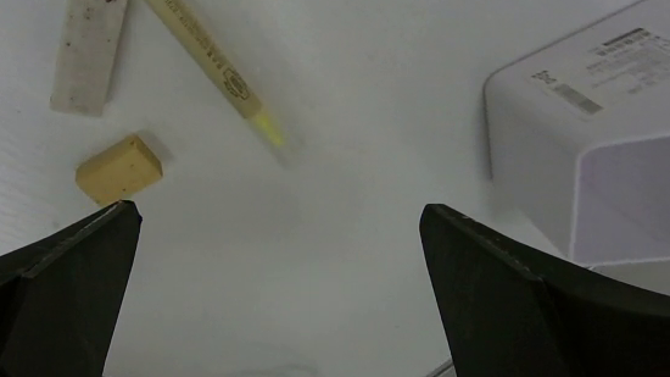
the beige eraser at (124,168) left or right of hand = Left
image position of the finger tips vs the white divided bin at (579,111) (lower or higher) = Lower
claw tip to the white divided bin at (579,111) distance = 165 millimetres
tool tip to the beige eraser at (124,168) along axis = 51 millimetres
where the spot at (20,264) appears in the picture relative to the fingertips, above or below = Below
